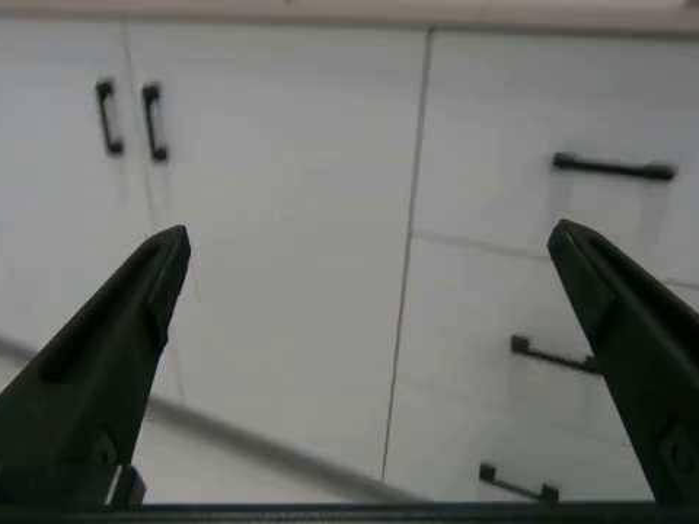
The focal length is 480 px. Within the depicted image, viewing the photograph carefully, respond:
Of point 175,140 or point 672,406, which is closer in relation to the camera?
point 672,406

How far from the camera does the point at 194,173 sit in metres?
0.66

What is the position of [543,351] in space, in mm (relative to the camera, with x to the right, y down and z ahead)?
(227, 105, 560)

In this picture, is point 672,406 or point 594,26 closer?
point 672,406

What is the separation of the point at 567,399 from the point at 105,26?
2.455ft

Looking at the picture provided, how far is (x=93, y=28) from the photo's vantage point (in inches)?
24.87

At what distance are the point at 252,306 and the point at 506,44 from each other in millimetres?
470

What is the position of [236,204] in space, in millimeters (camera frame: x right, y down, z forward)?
(-153, -77, 648)

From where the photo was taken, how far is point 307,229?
2.035 ft

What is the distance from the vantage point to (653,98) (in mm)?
430

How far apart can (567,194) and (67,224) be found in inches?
30.08

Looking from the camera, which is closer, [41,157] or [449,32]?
[449,32]

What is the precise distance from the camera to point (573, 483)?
2.020ft

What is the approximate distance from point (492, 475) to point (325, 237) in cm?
39.6

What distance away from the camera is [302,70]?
0.54 meters

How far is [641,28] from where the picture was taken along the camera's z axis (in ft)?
1.34

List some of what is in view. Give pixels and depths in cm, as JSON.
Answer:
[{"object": "drawers", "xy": [516, 146], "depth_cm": 48.8}]

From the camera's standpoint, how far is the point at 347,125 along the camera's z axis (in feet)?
1.80
